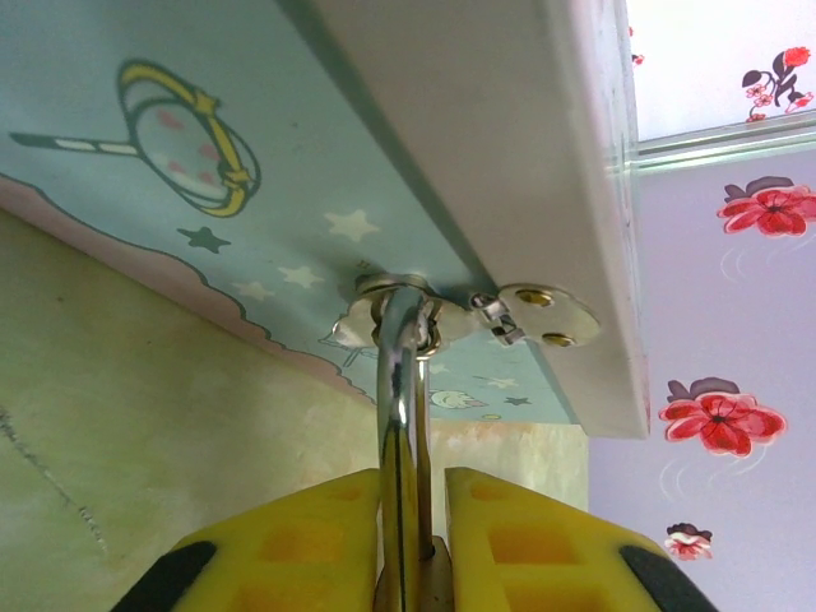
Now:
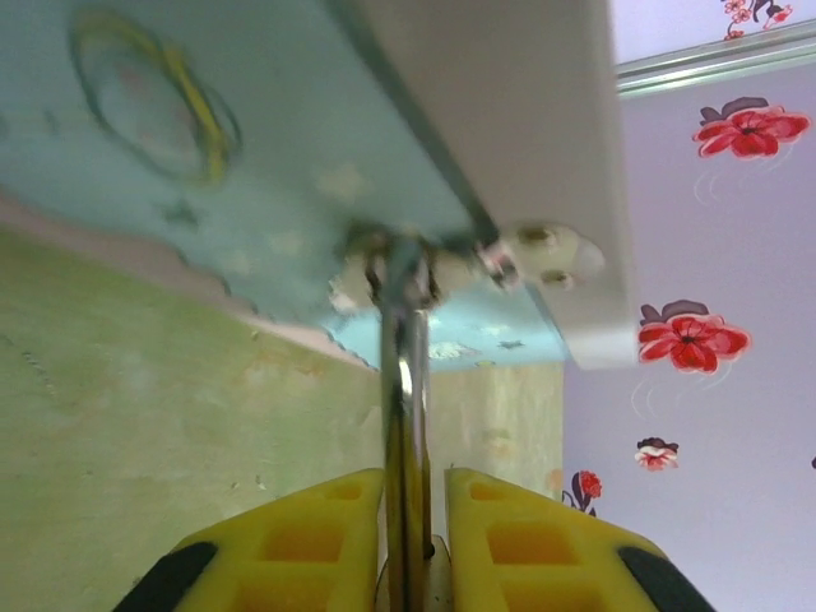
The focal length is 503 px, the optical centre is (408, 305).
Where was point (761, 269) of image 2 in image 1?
[794, 349]
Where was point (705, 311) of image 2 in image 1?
[736, 390]
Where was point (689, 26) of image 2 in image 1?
[711, 108]
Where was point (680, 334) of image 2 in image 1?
[710, 413]
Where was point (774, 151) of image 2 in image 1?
[801, 229]
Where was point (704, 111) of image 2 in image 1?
[728, 188]
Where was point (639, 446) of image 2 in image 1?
[669, 532]
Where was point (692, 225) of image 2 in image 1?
[720, 300]
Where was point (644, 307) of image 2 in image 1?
[671, 383]
